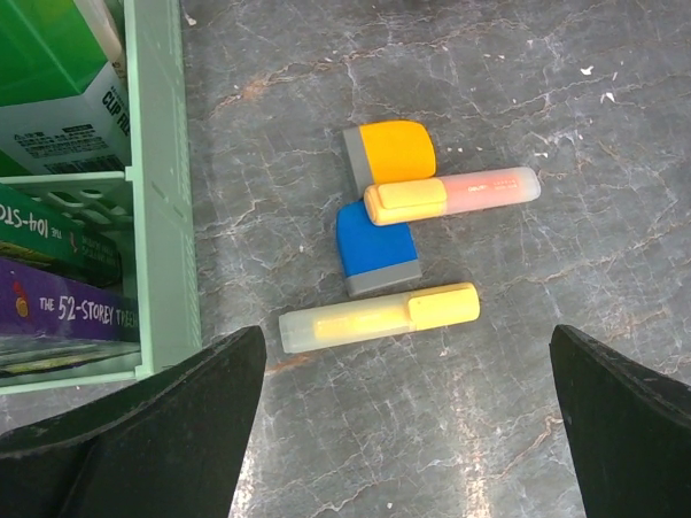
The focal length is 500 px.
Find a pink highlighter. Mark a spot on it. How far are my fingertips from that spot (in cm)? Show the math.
Where the fingertips would meet: at (407, 339), depth ≈ 14.9 cm
Pink highlighter: at (453, 193), depth ≈ 29.1 cm
Forward = object depth − fingertip depth = 29.1 − 14.9 = 14.2 cm
Right of the fingertips ≈ 2.5 cm
Down from the fingertips ≈ -6.8 cm
Distance = √(forward² + right² + down²) = √(14.2² + 2.5² + (-6.8)²) = 15.9 cm
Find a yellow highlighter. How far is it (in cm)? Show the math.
Position in the image: (379, 318)
Opposite edges: (281, 334), (479, 299)
Apparent size = √((479 − 281)² + (334 − 299)²) = 201 px
Real size ≈ 11.6 cm
Depth = focal length × real size / apparent size = 500 × 11.6 / 201 = 28.9 cm
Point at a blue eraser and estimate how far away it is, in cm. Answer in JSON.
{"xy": [375, 241], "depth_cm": 28.4}
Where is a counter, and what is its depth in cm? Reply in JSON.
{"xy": [666, 230], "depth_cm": 35.1}
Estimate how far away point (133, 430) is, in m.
0.08
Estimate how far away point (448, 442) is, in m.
0.30
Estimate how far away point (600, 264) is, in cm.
33.6
